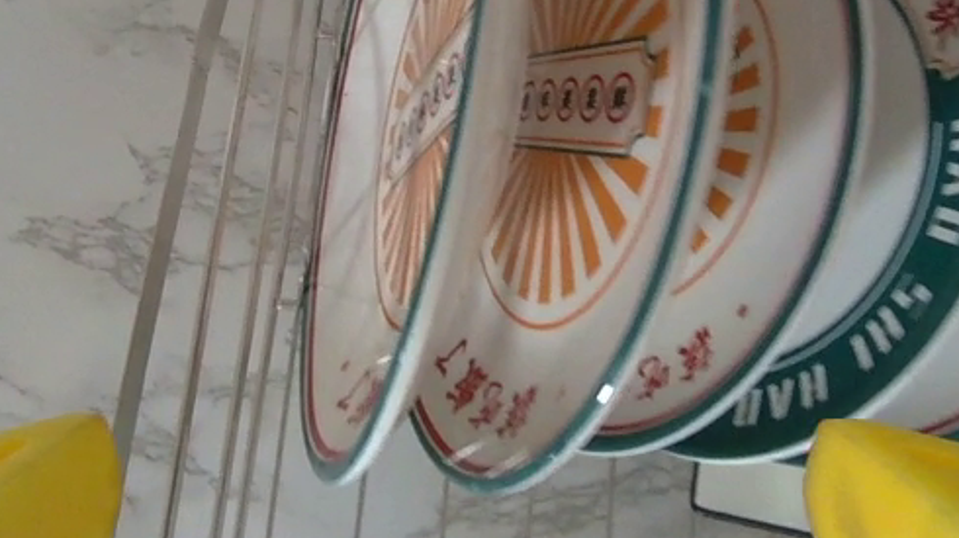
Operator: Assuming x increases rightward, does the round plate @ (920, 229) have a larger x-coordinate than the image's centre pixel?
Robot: yes
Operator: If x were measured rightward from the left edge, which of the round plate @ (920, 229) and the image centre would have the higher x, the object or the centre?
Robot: the object
